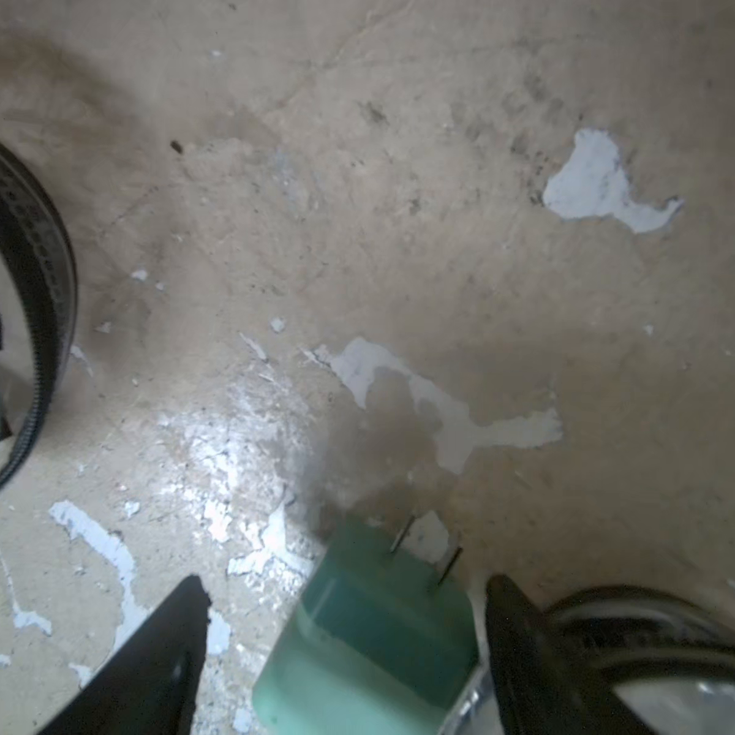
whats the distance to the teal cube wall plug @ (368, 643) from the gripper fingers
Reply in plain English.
The teal cube wall plug @ (368, 643) lies roughly 0.010 metres from the fingertips.
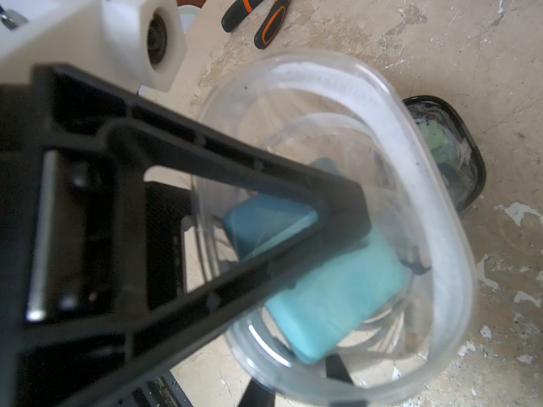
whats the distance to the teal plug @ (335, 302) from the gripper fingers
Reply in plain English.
The teal plug @ (335, 302) lies roughly 0.037 metres from the fingertips.
